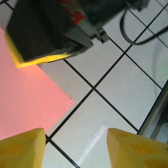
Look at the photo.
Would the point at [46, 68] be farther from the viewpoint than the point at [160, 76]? No
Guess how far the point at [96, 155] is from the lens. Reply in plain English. The distance from the camera to the point at [96, 155] is 7.5 in.
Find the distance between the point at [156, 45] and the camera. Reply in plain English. The distance from the camera to the point at [156, 45] comes out to 12.0 in.
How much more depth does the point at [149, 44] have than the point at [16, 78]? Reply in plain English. The point at [149, 44] sits deeper in the scene than the point at [16, 78], by 4.4 in.
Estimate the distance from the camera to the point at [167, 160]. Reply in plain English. The depth at the point at [167, 160] is 2.4 in.
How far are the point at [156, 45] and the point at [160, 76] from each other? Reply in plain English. Going straight from the point at [156, 45] to the point at [160, 76] covers 2.9 in.
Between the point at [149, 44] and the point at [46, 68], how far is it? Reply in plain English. The 3D distance between the point at [46, 68] and the point at [149, 44] comes to 8.7 in.
